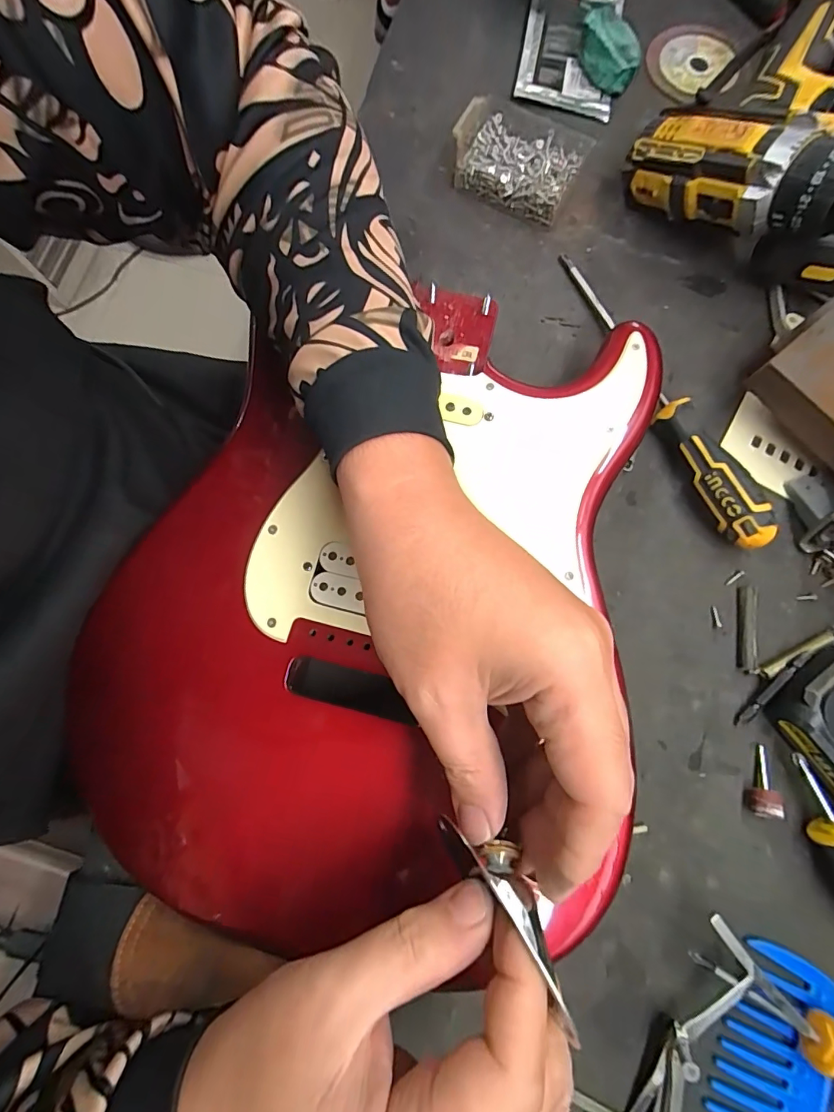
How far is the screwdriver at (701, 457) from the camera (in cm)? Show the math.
Edge pixels: (569, 258), (762, 548)
Physical size across the view ≈ 24.1 cm
Size in the image = √((762 − 569)² + (548 − 258)²) = 348 px
Focal length ≈ 460 px
Distance from the camera = focal length × physical size ÷ size in the image = 460 × 24.1 ÷ 348 = 31.9 cm
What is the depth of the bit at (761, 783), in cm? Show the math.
Edge pixels: (757, 743), (782, 819)
Physical size across the view ≈ 4.8 cm
Size in the image = √((782 − 757)² + (819 − 743)²) = 80 px
Distance from the camera = focal length × physical size ÷ size in the image = 460 × 4.8 ÷ 80 = 27.6 cm
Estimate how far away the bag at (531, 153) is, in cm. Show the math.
Edge pixels: (452, 130), (574, 184)
Physical size across the view ≈ 10.3 cm
Size in the image = √((574 − 452)² + (184 − 130)²) = 133 px
Distance from the camera = focal length × physical size ÷ size in the image = 460 × 10.3 ÷ 133 = 35.6 cm
